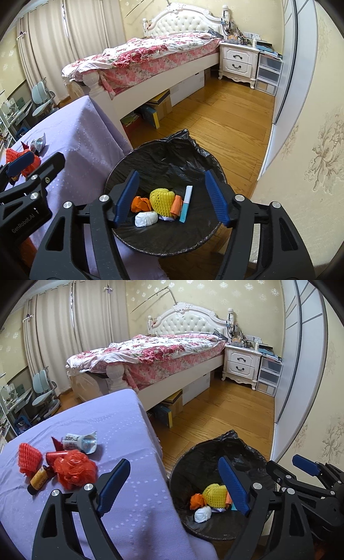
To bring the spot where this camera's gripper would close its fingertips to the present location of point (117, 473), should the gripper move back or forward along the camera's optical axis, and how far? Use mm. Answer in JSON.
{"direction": "back", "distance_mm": 38}

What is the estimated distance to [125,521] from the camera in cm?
11.0

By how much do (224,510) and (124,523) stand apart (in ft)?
0.961

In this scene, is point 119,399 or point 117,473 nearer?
point 117,473

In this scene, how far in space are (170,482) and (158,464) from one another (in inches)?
4.91

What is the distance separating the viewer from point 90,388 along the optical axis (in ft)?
3.215

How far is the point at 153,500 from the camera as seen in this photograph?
0.130 metres

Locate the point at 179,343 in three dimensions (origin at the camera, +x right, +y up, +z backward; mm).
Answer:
(52, 669, -939)

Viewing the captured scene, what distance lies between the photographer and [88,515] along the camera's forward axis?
0.151 feet

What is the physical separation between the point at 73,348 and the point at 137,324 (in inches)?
66.68

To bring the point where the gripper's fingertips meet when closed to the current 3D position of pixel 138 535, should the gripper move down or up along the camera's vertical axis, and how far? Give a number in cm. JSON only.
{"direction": "down", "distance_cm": 8.0}

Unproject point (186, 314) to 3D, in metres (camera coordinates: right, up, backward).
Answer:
(0.253, 1.984, -1.756)

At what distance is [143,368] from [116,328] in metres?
2.720

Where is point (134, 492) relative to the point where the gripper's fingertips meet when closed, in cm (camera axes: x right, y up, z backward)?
(-4.5, -4.5, -0.7)

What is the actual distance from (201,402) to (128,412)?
47.16 inches

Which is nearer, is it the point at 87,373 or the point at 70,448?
the point at 70,448

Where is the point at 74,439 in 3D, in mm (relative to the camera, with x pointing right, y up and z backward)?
(-169, -25, -180)

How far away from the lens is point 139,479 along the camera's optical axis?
152 mm

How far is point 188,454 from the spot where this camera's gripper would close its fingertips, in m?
0.215

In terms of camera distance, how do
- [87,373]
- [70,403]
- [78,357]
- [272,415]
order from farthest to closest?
1. [70,403]
2. [78,357]
3. [272,415]
4. [87,373]

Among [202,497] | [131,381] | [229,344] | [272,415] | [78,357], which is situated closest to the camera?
[202,497]

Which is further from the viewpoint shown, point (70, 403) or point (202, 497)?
point (70, 403)

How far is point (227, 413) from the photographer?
1.202 m

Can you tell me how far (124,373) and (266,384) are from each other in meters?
1.767

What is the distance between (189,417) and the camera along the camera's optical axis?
1.188 meters

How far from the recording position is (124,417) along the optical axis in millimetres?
254

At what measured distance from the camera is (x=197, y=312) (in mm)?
1634
